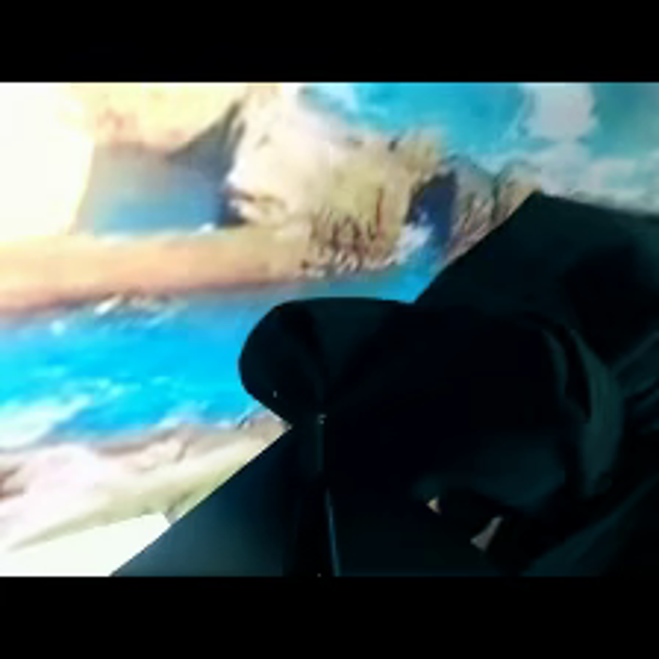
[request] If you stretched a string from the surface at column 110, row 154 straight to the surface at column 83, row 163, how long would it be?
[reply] 0.3 in
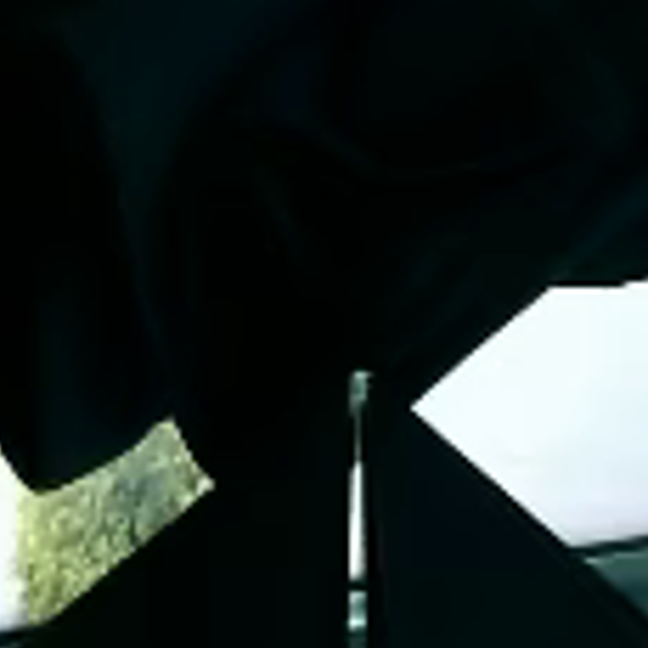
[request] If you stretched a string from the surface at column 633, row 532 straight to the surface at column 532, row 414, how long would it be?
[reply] 2.5 in
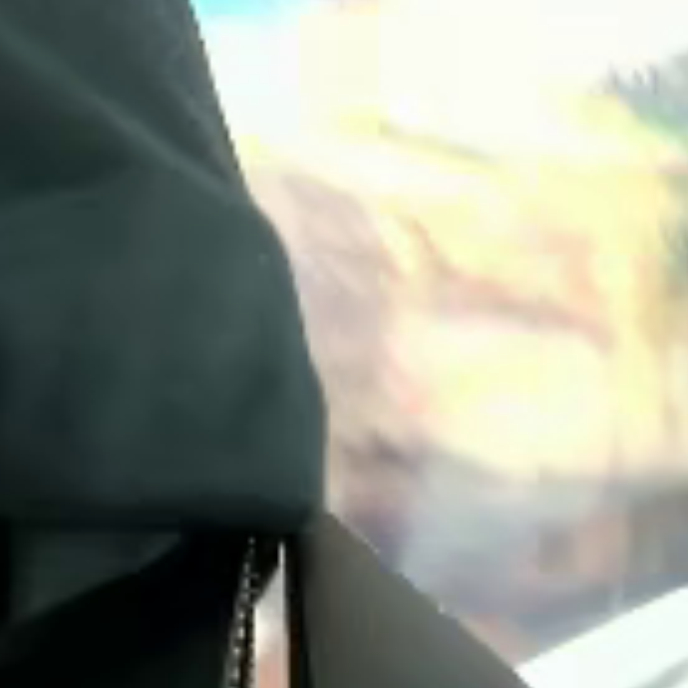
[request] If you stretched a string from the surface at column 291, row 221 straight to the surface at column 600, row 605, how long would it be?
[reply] 9.8 in
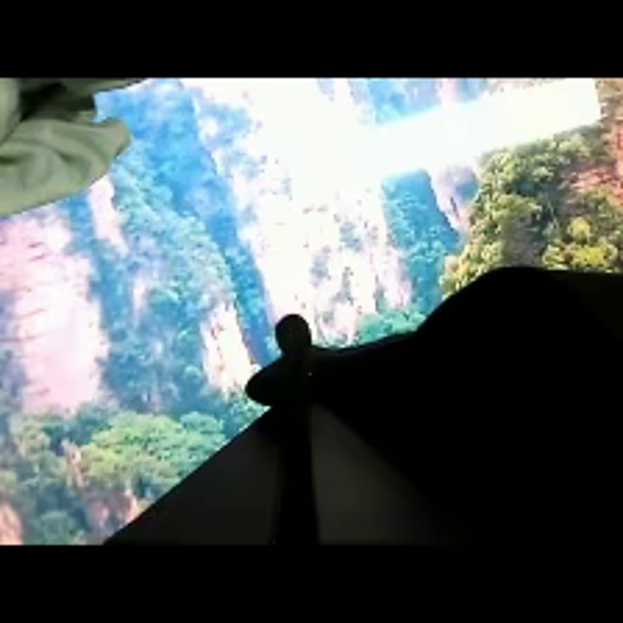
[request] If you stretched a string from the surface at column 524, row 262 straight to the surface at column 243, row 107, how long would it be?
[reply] 7.8 in
